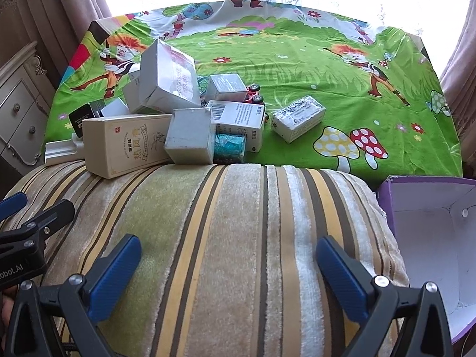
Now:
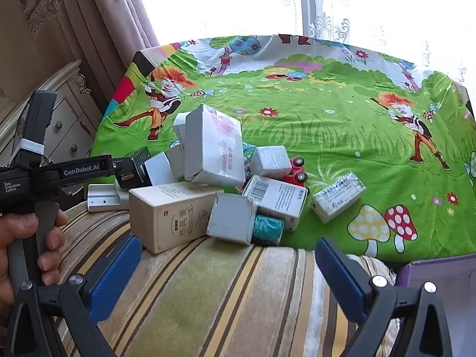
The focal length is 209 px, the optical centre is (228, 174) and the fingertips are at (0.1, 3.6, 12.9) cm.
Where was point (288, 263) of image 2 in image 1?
[257, 171]
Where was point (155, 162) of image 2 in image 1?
[111, 107]
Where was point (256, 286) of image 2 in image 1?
[225, 191]
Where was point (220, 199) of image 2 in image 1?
[176, 114]
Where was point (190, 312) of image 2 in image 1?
[151, 234]
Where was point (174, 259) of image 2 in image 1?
[130, 184]
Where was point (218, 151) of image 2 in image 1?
[173, 74]
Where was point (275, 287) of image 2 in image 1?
[247, 190]
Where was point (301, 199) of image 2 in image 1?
[260, 114]
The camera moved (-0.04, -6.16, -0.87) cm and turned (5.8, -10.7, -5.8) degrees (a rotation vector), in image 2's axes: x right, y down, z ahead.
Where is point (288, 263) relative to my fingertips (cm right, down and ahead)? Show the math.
Same point in image 1: (257, 171)
Lens distortion: too large to triangulate
Depth by eye ≈ 17.1 cm
Right of the camera ≈ 5.4 cm
Down from the camera ≈ 8.0 cm
Offset = (right, down, depth) - fingertips = (5.4, 8.0, 17.1) - (0.1, 3.6, 12.9) = (5.3, 4.4, 4.2) cm
Between the fingers? no
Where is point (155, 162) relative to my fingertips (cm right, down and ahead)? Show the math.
Same point in image 1: (111, 107)
Lens distortion: too large to triangulate
Depth by eye ≈ 29.8 cm
Right of the camera ≈ -10.9 cm
Down from the camera ≈ -1.8 cm
Offset = (right, down, depth) - fingertips = (-10.9, -1.8, 29.8) - (0.1, 3.6, 12.9) = (-11.0, -5.4, 16.9) cm
Between the fingers? no
